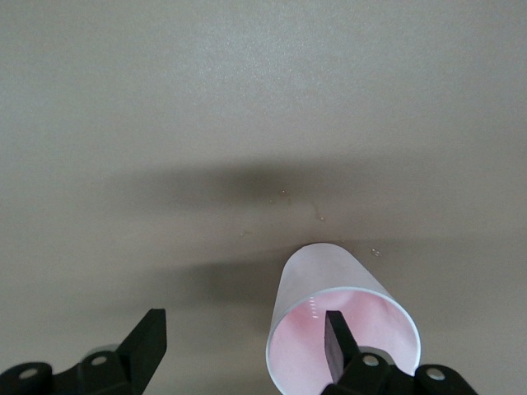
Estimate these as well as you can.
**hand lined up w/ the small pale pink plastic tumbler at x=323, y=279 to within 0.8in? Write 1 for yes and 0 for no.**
0

